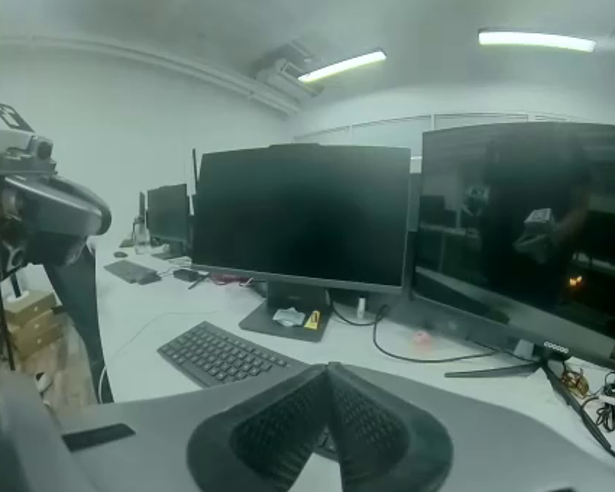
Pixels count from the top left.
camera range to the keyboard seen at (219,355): 377 millimetres
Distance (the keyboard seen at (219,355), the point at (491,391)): 507 millimetres
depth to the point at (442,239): 379 millimetres
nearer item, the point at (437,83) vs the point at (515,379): the point at (515,379)
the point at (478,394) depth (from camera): 265 millimetres
